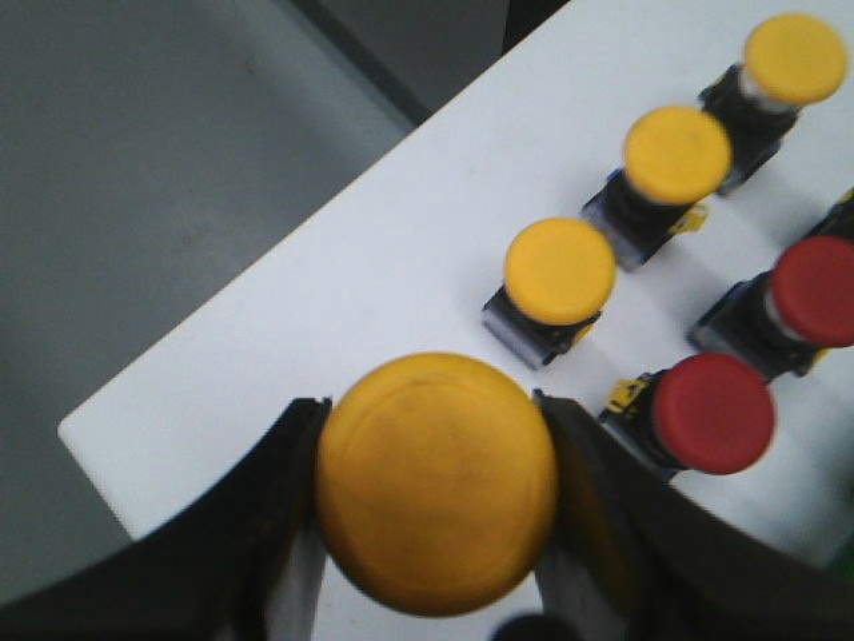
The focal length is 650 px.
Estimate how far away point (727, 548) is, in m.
0.072
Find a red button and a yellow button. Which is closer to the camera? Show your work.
Red button: at (713, 406), depth ≈ 20.6 cm
Yellow button: at (437, 474), depth ≈ 10.0 cm
Compare the depths: 10.0 < 20.6
Closer to the camera: yellow button
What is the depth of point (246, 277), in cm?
30.1
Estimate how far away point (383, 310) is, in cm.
29.7
